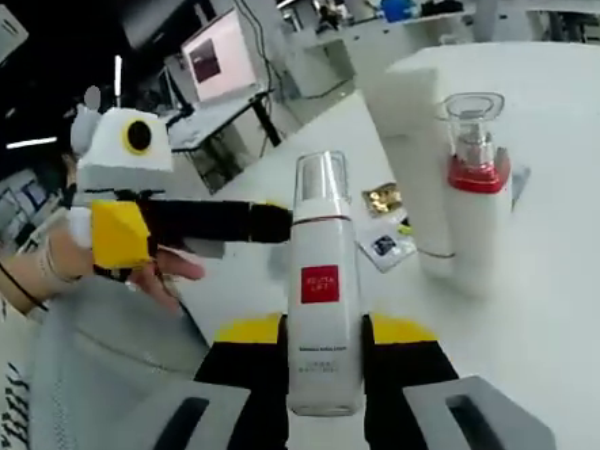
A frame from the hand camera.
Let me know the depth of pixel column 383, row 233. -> Along the camera's viewing axis, pixel column 383, row 233 is 32.2 cm out.
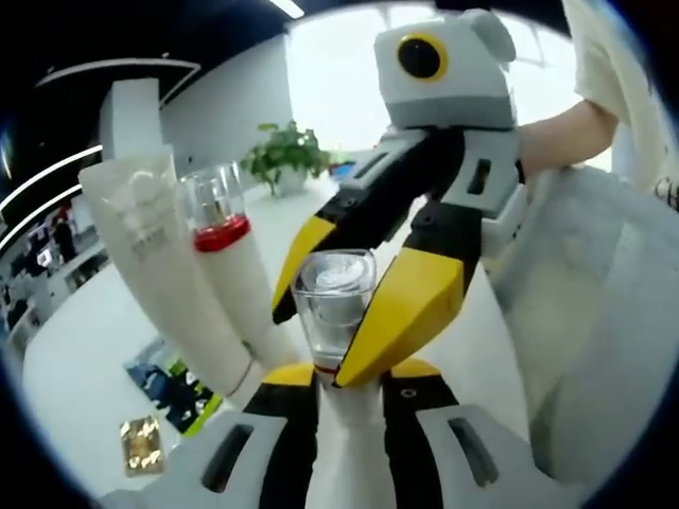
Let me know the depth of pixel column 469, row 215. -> Along the camera's viewing axis, pixel column 469, row 215 is 6.6 cm out.
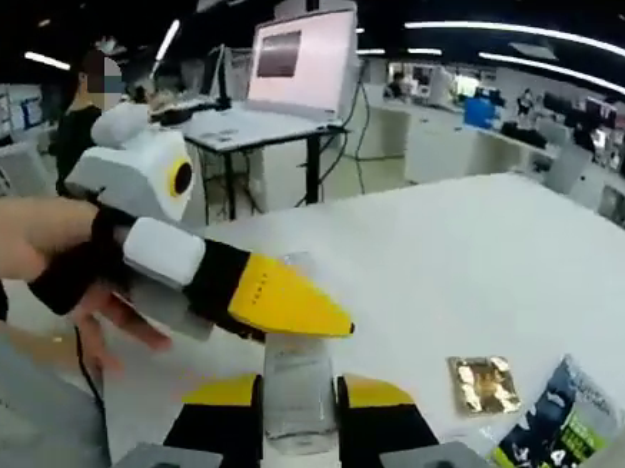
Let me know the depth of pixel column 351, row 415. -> Along the camera's viewing axis, pixel column 351, row 415 is 7.7 cm out.
